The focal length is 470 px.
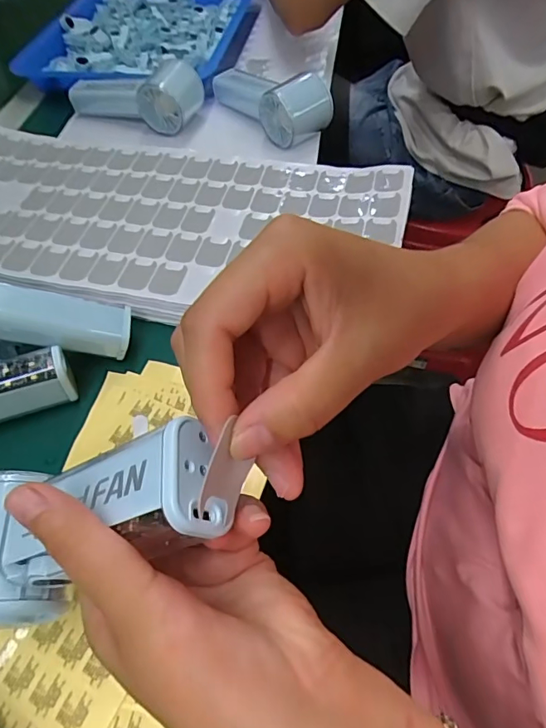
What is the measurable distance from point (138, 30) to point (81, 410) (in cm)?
62.4

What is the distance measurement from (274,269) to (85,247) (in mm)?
305

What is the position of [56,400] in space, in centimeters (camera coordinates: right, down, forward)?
(-15.0, 2.5, 32.6)

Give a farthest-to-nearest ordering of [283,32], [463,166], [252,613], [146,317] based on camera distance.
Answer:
[463,166], [283,32], [146,317], [252,613]

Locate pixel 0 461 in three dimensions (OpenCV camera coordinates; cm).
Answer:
(-18.2, 6.5, 31.6)

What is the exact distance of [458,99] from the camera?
0.644 m

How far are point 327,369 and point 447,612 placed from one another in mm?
250

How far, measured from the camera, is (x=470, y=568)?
0.300 metres

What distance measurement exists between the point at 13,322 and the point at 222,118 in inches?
14.26

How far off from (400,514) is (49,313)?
32.1 centimetres

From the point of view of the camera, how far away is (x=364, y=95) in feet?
2.556

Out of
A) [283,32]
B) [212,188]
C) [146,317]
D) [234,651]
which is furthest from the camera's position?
[283,32]

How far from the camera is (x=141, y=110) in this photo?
0.528 metres

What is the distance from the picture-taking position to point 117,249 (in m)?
0.401

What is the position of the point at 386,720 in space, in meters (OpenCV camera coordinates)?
(0.036, 0.112, 0.149)

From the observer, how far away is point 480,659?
11.31 inches

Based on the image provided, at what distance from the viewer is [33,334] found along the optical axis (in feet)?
1.062

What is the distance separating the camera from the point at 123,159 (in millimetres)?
487

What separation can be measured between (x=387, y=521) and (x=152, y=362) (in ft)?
0.784

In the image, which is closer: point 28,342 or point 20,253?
point 28,342

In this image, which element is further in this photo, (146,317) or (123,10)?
(123,10)

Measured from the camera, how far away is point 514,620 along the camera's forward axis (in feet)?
0.895

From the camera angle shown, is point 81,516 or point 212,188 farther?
point 212,188
